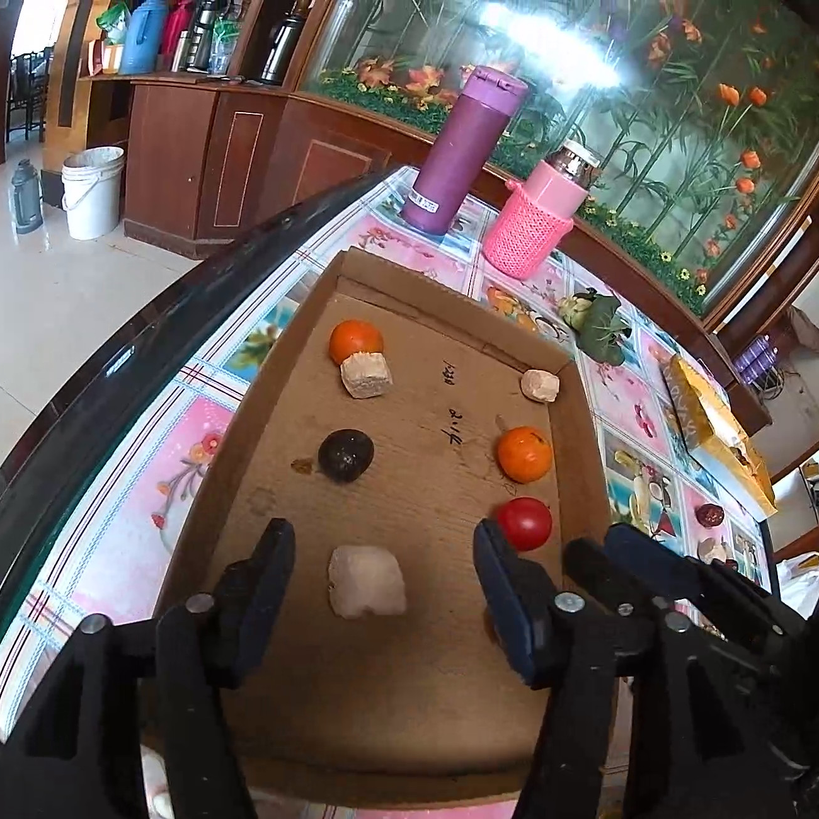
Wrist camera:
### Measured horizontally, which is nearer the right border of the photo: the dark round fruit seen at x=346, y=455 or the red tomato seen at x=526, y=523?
The red tomato.

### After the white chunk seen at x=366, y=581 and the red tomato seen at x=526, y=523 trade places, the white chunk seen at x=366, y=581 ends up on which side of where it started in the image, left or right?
Right.

